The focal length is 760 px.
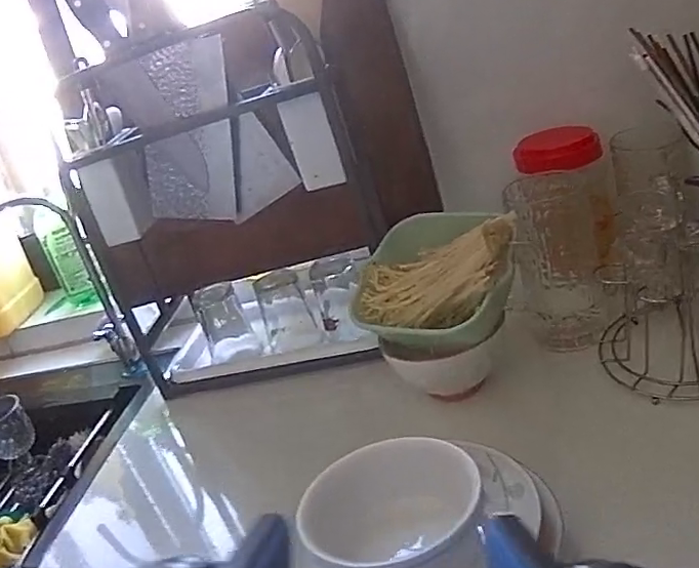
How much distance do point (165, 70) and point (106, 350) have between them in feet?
1.393

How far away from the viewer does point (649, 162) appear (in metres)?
0.653

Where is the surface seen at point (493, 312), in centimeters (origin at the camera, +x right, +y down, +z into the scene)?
(11.3, 2.1, 59.0)

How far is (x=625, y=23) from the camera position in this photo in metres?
0.671

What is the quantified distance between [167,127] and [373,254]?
22.0cm

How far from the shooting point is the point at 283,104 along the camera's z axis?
63.7cm

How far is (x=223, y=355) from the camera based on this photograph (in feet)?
2.715

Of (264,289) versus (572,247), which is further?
(264,289)

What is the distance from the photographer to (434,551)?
1.280 ft

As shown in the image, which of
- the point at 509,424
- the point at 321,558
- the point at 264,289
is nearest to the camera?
the point at 321,558

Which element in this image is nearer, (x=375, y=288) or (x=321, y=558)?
(x=321, y=558)

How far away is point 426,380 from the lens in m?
0.620

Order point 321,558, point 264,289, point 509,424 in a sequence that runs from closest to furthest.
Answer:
point 321,558 < point 509,424 < point 264,289

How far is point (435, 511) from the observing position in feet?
1.547

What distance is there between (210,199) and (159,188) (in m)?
0.052

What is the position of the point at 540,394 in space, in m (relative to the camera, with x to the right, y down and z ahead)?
(0.163, 0.093, 0.629)

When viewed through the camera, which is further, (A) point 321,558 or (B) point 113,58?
(B) point 113,58

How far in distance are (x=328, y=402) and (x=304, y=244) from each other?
0.507ft

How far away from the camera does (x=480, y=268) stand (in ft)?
1.871

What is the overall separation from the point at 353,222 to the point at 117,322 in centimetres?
29.1

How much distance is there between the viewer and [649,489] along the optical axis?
1.611 ft

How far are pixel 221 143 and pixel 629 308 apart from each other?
0.388 m

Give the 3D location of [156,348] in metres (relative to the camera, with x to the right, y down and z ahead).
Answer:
(-0.213, 0.068, 0.814)
